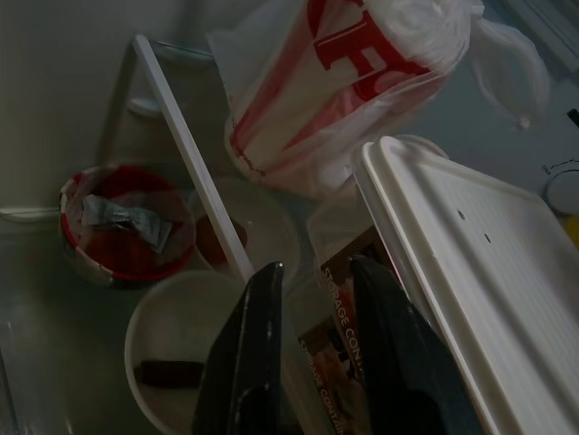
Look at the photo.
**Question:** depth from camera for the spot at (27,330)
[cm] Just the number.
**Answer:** 34.8

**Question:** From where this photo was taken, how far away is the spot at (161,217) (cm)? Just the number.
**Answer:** 40.6

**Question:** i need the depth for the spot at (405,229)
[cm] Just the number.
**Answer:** 15.2

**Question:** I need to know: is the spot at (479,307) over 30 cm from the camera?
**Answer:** No

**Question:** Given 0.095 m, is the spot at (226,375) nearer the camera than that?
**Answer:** Yes

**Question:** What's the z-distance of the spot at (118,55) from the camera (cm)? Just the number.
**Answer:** 27.1

